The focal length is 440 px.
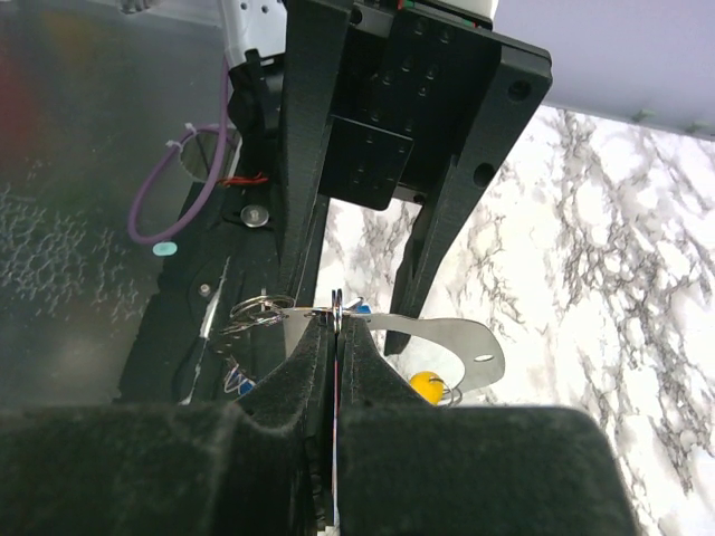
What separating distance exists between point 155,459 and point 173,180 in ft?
1.701

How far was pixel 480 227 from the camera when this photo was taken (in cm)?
53.8

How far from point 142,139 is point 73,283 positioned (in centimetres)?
20.0

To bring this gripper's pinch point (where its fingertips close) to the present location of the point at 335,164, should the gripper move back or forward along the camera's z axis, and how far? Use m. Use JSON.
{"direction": "forward", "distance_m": 0.046}

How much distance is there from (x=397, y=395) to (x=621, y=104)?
85.6 centimetres

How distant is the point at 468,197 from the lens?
17.2 centimetres

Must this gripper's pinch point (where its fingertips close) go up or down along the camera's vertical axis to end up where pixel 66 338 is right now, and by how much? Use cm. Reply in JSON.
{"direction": "down", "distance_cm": 4.1}

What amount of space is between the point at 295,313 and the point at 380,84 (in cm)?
9.2

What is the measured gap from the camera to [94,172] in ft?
1.591

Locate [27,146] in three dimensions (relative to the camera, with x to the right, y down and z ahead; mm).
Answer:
(-377, -141, 489)

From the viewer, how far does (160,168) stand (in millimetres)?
497

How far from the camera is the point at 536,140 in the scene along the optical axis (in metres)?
0.644

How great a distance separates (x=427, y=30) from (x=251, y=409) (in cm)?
14.0

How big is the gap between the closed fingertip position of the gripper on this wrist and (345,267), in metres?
0.329

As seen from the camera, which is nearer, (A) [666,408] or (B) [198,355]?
(B) [198,355]

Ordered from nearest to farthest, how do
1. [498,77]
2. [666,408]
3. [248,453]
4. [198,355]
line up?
[248,453] < [498,77] < [198,355] < [666,408]

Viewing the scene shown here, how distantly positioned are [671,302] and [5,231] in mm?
746

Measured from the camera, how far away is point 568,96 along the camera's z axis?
739 millimetres

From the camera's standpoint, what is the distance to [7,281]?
0.407m

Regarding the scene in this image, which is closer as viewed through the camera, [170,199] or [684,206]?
[170,199]

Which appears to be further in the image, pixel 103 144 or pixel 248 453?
pixel 103 144

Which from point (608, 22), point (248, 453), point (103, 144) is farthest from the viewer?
point (608, 22)

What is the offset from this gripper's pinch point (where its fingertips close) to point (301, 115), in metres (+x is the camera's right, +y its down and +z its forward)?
(-0.016, -0.077, 0.011)

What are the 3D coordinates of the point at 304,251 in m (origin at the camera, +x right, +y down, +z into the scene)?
(-0.022, -0.008, 0.174)

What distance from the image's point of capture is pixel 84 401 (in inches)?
14.43

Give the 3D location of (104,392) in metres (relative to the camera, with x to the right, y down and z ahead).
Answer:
(-0.220, 0.104, 0.372)

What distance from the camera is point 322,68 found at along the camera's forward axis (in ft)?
0.501
